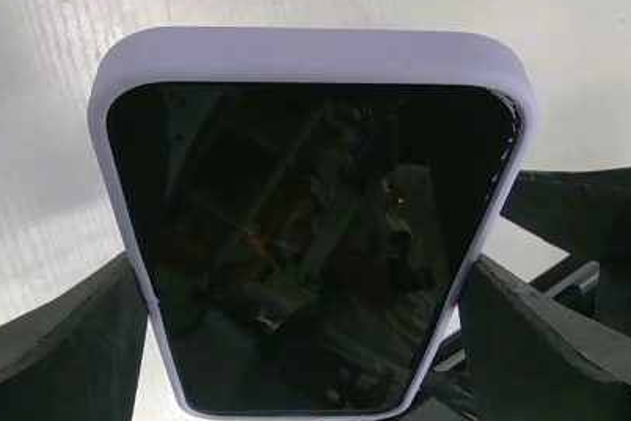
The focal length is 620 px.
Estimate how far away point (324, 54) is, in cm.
9.6
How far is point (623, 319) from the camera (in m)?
0.227
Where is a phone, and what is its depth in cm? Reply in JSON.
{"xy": [308, 183], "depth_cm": 11.5}
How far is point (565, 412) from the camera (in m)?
0.085
